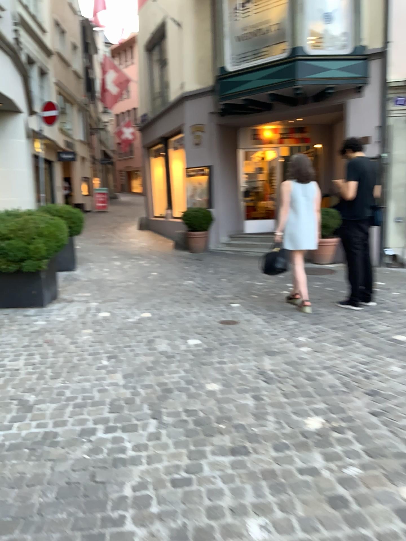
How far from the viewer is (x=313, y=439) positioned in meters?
2.39

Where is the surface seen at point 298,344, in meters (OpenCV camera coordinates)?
(0.83, 0.69, 3.93)

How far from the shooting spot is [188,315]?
193 inches

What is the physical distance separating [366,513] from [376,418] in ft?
2.81

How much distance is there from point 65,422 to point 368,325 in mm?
3092

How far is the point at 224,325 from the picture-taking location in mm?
4523

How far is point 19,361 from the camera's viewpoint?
3.53m

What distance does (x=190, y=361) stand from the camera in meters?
3.55

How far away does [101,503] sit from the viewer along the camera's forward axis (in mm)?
1904

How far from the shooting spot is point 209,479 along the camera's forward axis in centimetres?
206

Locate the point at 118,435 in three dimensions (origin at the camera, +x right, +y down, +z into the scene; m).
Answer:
(-0.45, 0.92, 2.45)

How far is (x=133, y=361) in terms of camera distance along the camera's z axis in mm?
3543

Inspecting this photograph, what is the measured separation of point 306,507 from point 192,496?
0.48 m

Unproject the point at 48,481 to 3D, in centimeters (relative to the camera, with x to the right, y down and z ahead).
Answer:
(-70, 99, 206)

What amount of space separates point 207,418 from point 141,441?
0.43 m

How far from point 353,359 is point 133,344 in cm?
182

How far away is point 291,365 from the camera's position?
11.3ft
